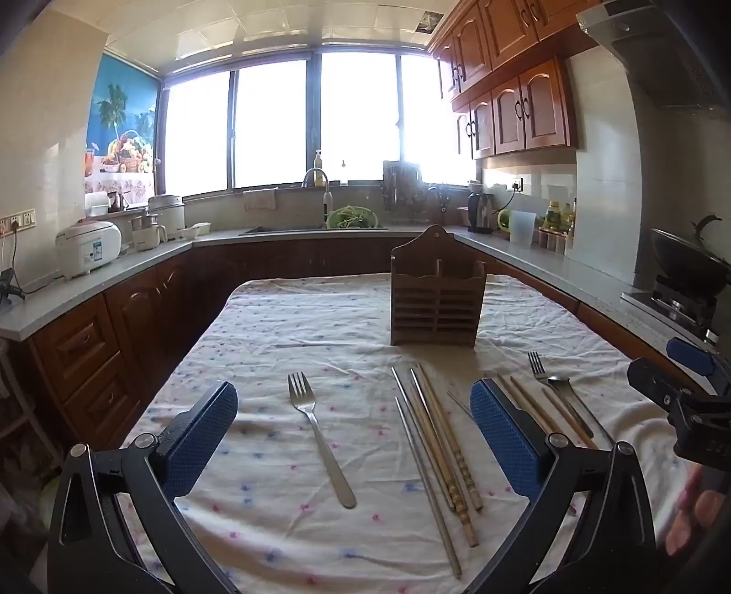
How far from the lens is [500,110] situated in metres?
1.117

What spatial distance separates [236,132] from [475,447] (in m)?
2.387

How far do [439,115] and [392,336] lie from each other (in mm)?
2125

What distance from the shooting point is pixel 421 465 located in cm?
22.5

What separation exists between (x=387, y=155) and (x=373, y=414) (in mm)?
2035

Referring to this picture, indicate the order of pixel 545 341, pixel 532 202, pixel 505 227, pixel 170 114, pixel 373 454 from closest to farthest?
pixel 373 454 < pixel 545 341 < pixel 505 227 < pixel 532 202 < pixel 170 114

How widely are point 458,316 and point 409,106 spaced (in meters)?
2.078

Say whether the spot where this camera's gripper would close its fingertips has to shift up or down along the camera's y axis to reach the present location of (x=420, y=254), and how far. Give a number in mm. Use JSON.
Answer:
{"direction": "up", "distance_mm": 109}

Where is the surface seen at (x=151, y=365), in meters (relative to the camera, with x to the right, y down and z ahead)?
(-0.856, 0.281, 0.963)

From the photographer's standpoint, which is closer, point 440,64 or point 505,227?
point 505,227

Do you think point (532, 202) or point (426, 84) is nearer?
point (532, 202)

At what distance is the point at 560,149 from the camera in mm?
813

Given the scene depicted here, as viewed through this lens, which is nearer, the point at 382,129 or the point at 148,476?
the point at 148,476

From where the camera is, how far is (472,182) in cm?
189.9

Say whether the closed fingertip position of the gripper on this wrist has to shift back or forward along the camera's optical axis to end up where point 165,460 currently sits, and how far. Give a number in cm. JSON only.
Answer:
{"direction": "back", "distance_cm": 7.5}

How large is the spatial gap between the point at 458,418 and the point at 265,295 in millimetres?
529

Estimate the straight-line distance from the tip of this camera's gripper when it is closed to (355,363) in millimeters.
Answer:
270

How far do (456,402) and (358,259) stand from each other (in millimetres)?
1175

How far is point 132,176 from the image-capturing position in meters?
1.446

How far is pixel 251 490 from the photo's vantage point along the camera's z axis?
195 mm

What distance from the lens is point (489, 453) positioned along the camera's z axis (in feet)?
0.743

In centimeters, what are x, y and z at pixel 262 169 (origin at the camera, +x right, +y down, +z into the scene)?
(-68.8, -100.4, 192.9)

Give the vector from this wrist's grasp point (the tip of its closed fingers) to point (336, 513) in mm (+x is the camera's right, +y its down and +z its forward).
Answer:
(-12, 137, 49)

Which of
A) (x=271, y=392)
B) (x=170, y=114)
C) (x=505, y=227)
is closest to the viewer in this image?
(x=271, y=392)

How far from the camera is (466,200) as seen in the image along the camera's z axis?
176.8 cm

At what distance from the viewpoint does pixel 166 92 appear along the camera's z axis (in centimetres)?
153.7

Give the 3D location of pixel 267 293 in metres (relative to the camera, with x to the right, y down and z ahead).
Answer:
(-0.211, -0.017, 0.683)
